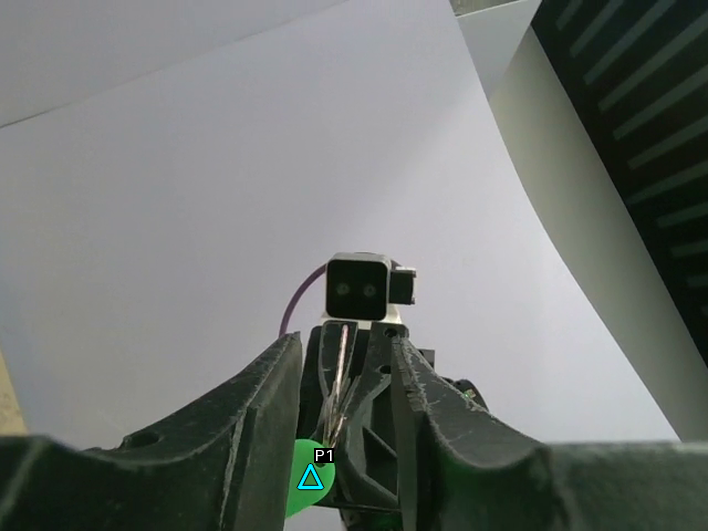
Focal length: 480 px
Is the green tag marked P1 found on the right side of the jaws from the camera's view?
no

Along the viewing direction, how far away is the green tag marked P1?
6.0 in

